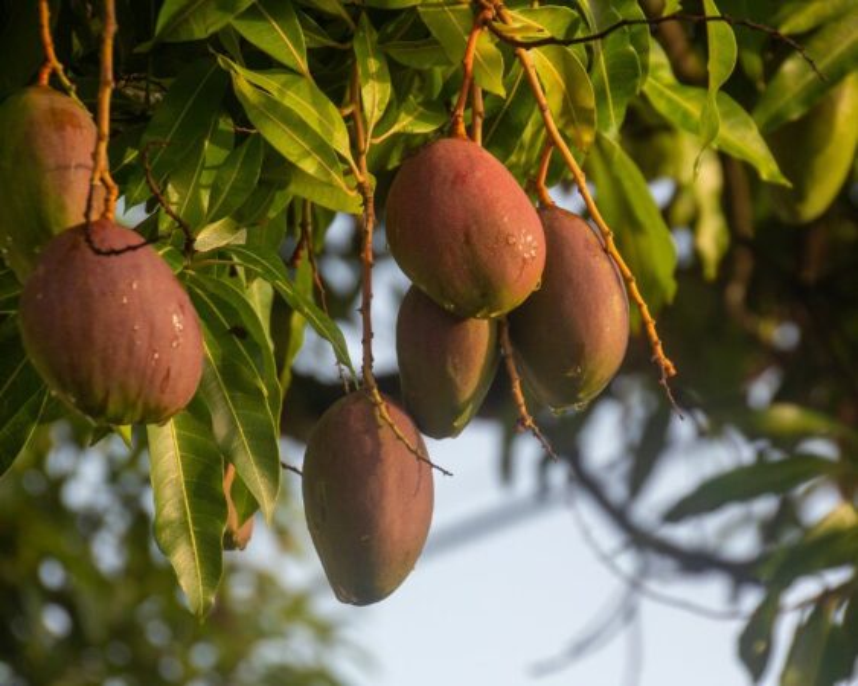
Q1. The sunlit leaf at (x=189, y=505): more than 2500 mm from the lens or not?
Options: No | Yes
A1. No

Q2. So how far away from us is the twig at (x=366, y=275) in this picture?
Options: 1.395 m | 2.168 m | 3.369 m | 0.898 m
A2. 1.395 m

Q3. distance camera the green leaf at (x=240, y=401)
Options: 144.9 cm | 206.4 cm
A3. 144.9 cm

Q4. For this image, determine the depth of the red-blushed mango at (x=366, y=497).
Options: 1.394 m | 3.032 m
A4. 1.394 m

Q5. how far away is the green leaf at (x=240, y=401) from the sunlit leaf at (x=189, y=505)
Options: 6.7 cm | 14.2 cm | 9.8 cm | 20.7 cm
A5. 6.7 cm

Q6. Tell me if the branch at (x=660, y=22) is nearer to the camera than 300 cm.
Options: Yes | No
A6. Yes

